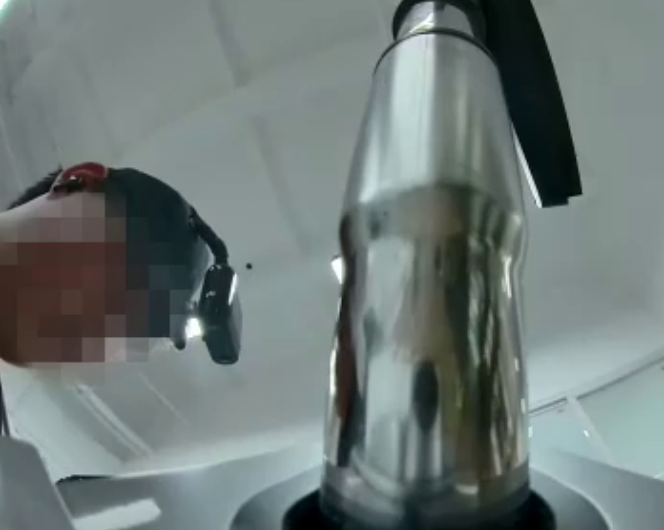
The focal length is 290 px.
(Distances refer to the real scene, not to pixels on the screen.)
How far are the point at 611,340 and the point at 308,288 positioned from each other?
8.552 ft

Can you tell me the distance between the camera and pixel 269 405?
2363 millimetres

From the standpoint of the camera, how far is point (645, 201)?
1259 millimetres

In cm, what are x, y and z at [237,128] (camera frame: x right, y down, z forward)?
(-82.5, -112.1, 241.6)

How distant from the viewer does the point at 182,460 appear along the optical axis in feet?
7.12

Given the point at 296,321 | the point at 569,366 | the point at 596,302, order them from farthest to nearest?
the point at 296,321
the point at 596,302
the point at 569,366

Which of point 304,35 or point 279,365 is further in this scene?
point 279,365

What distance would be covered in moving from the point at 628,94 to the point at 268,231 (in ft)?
10.06

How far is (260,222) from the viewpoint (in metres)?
2.66

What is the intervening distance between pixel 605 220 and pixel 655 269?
0.67 metres

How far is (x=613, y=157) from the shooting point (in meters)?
1.50

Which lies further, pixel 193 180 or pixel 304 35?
pixel 193 180

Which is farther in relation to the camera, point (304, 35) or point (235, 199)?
point (235, 199)

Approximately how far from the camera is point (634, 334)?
130.2cm

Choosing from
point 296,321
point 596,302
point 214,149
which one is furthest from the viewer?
point 296,321

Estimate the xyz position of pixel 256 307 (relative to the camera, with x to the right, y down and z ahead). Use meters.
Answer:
(-0.743, 0.408, 2.916)

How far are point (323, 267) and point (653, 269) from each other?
278.3cm

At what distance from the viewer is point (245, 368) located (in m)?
2.98

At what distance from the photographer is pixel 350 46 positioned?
204.3 centimetres

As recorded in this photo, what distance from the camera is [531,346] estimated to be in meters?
1.74

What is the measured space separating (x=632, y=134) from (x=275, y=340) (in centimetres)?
362.7

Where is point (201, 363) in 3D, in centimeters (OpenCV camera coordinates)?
(-136.5, 95.5, 292.1)

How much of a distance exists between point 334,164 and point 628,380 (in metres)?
2.74
